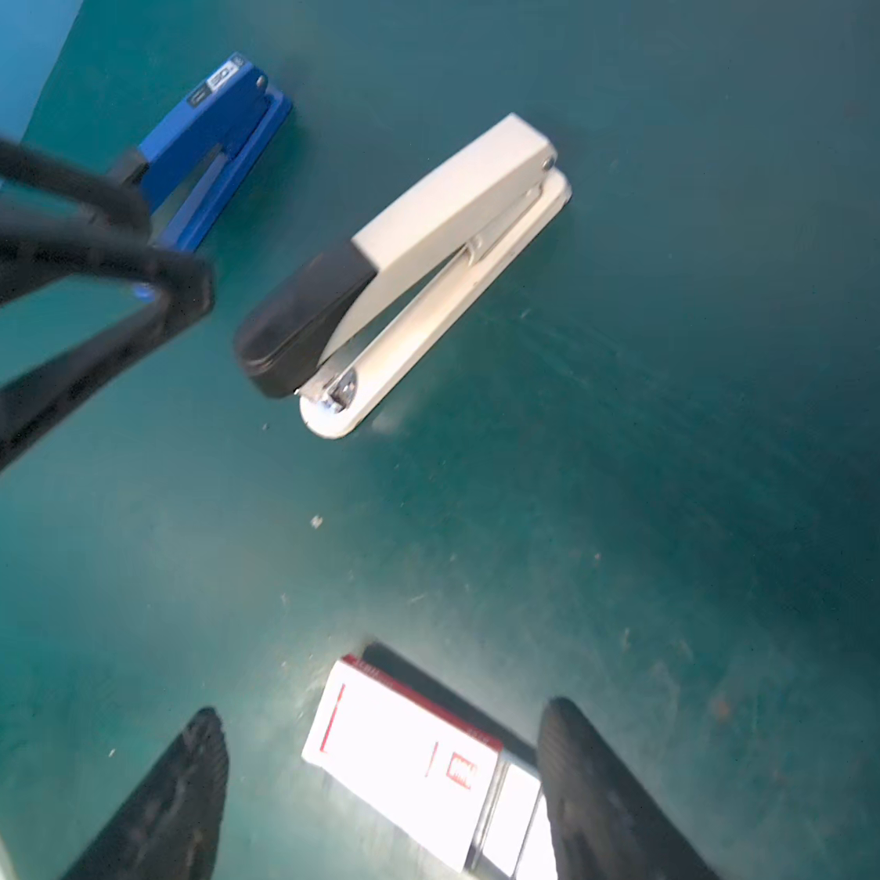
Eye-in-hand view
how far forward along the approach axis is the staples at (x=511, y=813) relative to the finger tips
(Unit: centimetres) 4.4 centimetres.
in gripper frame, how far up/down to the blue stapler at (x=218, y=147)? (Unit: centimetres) 8.8 centimetres up.
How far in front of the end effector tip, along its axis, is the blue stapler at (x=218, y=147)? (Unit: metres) 0.311 metres.
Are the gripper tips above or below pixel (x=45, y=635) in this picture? Below.
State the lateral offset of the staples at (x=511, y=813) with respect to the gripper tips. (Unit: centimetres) 5.0 centimetres right.
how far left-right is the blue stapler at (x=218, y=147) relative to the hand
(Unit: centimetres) 9.2 centimetres left.
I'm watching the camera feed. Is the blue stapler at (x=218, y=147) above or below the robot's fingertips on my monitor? Above.
